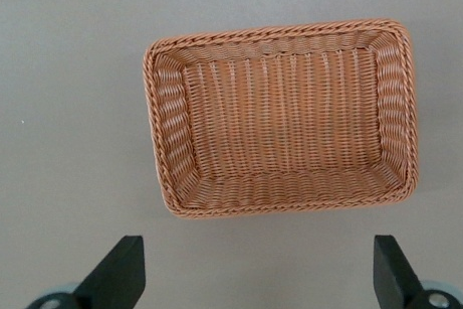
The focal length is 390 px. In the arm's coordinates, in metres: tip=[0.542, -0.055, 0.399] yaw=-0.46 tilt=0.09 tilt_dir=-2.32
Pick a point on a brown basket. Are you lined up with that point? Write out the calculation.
Brown basket: pixel (273, 118)
Going straight down, the gripper lands at: (283, 94)
Offset right in the picture ≈ -0.015 m
Offset up in the picture ≈ -0.034 m
Picture right, in the arm's axes = (cos(yaw), sin(yaw)) = (cos(-0.46), sin(-0.46)) = (0.896, -0.444)
Picture up, in the arm's axes = (-sin(yaw), cos(yaw)) = (0.444, 0.896)
Move = offset right * picture right + offset up * picture up = -0.015 * (0.896, -0.444) + (-0.034) * (0.444, 0.896) = (-0.029, -0.024) m
Target = tip + move = (0.542, -0.055) + (-0.029, -0.024) = (0.513, -0.079) m
Distance to move = sqrt((-0.029)^2 + (-0.024)^2) = 0.038 m
Lined up (within 0.02 m)? 0.038 >= 0.02, so no
